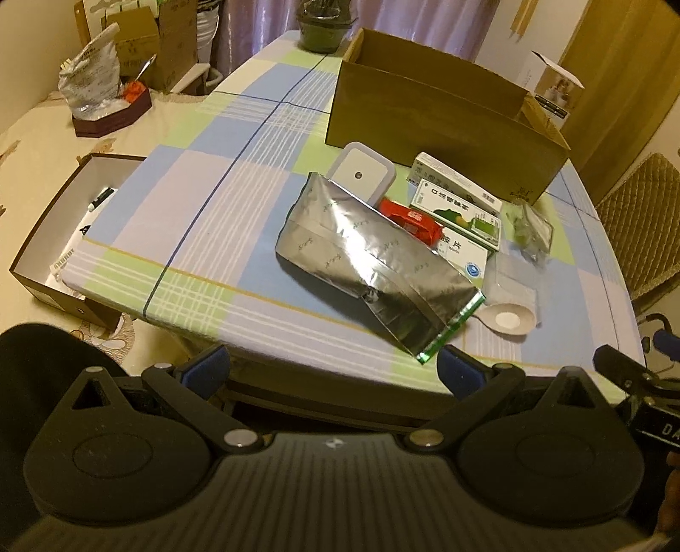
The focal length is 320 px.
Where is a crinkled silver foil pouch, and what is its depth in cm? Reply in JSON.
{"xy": [369, 263], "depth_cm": 27.1}
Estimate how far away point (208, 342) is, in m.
0.267
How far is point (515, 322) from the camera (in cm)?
32.0
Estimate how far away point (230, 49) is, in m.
1.475
